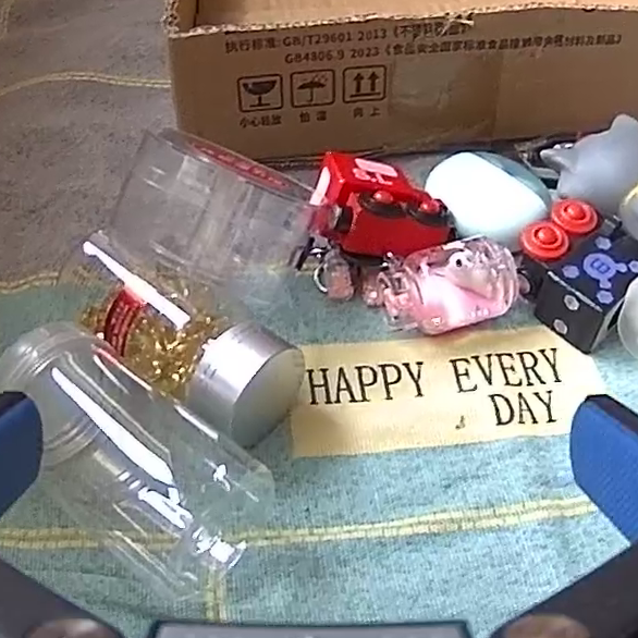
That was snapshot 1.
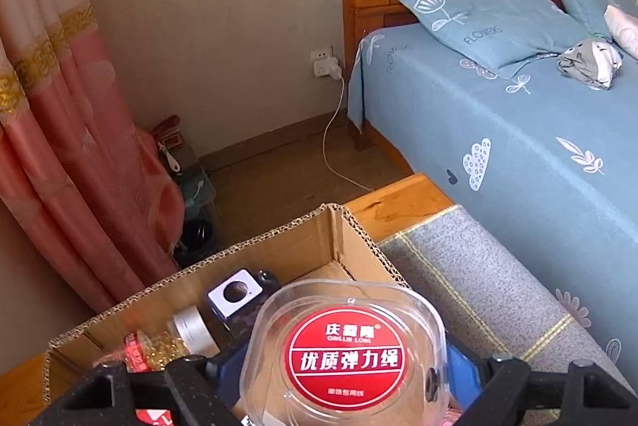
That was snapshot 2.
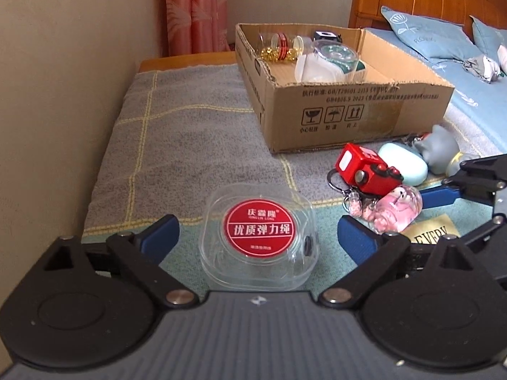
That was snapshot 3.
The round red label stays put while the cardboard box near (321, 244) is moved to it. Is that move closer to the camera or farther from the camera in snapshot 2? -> closer
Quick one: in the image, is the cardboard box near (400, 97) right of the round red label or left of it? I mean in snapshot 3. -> right
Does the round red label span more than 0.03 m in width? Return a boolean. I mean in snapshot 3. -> true
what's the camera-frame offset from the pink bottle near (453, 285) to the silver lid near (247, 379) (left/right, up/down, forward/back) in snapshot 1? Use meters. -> 0.075 to the left / 0.025 down / 0.052 back
